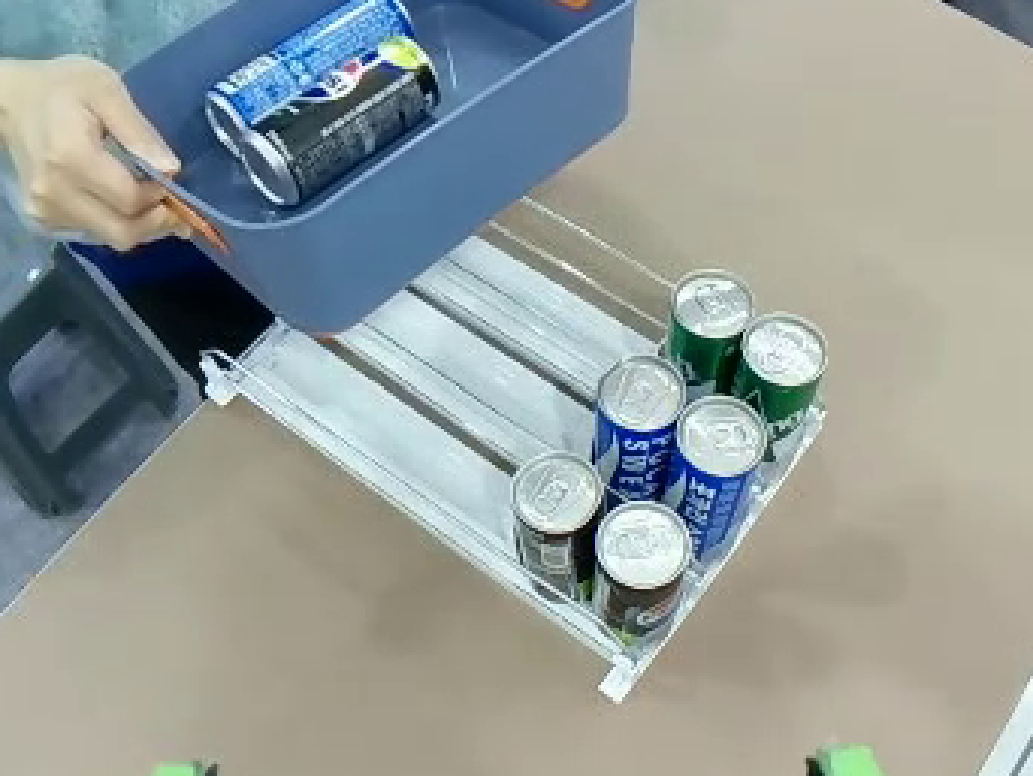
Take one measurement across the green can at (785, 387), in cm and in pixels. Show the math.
Actual span ≈ 4.9 cm
Endpoints: (737, 375), (817, 395)
Span in pixels = √((817 − 737)² + (395 − 375)²) = 82 px
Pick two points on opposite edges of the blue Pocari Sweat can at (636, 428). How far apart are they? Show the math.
Actual span ≈ 4.5 cm
Endpoints: (597, 426), (676, 431)
Span in pixels = √((676 − 597)² + (431 − 426)²) = 79 px
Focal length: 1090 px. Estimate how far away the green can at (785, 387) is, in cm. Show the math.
Distance from the camera = focal length × actual span / span in pixels = 1090 × 4.9 / 82 = 65.1 cm
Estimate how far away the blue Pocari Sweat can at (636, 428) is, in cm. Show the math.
Distance from the camera = focal length × actual span / span in pixels = 1090 × 4.5 / 79 = 62.1 cm
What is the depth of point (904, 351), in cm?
78.8
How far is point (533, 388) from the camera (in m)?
0.779
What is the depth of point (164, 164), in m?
0.533
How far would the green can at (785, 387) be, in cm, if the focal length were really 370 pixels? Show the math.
Distance from the camera = focal length × actual span / span in pixels = 370 × 4.9 / 82 = 22.1 cm
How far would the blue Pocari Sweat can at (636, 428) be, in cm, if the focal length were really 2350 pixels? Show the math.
Distance from the camera = focal length × actual span / span in pixels = 2350 × 4.5 / 79 = 133.9 cm
